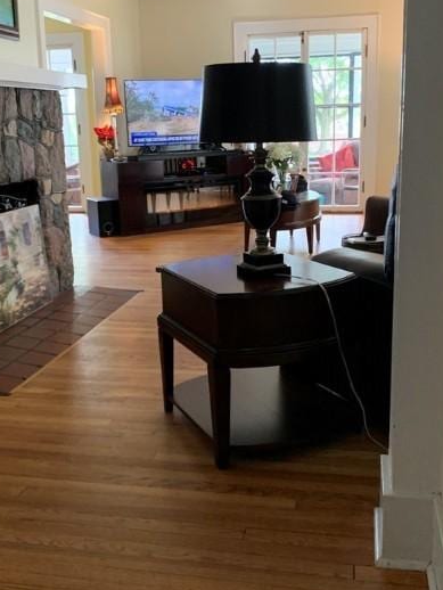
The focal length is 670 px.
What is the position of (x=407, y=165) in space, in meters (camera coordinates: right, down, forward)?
(0.43, -0.30, 1.55)

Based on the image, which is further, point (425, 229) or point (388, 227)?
point (388, 227)

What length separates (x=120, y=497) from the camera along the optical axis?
212 cm

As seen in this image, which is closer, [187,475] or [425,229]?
[425,229]

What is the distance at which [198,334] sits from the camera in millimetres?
2286

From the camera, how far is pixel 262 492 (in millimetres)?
2115

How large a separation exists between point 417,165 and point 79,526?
1.37 meters

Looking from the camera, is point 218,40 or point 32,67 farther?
point 218,40

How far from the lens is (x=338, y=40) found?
7557mm

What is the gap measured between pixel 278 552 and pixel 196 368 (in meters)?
1.43

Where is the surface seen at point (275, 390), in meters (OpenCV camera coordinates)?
(0.21, 0.38, 2.69)

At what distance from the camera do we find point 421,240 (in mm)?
1586

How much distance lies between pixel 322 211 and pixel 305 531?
638 cm

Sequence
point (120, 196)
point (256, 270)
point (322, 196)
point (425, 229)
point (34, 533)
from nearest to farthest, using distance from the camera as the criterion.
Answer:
point (425, 229), point (34, 533), point (256, 270), point (120, 196), point (322, 196)

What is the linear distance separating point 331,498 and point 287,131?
1156 millimetres

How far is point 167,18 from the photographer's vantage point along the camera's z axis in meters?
7.86

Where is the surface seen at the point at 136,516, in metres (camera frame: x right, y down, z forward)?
(-0.25, 0.66, 2.02)

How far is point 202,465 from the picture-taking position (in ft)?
7.50

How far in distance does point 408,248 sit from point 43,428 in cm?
163

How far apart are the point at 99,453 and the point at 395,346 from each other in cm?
121

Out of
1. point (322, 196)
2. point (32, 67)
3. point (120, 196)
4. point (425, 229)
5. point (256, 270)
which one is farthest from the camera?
point (322, 196)

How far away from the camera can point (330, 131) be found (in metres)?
7.79

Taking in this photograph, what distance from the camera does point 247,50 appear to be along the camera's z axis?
7.74 m
